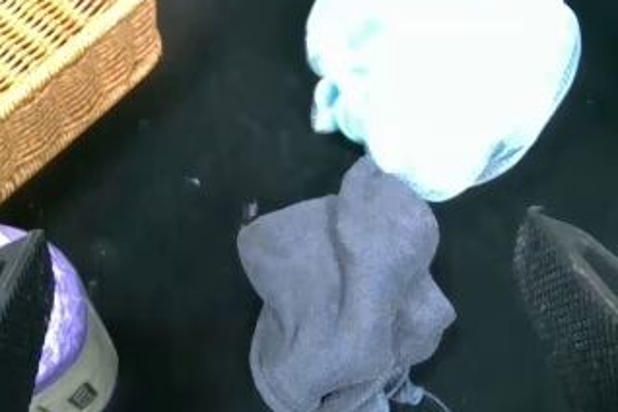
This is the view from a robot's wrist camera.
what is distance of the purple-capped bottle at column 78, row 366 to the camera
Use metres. 0.219 m from the camera.
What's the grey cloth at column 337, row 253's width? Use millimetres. About 94 mm.
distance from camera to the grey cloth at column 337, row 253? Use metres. Maybe 0.287 m.
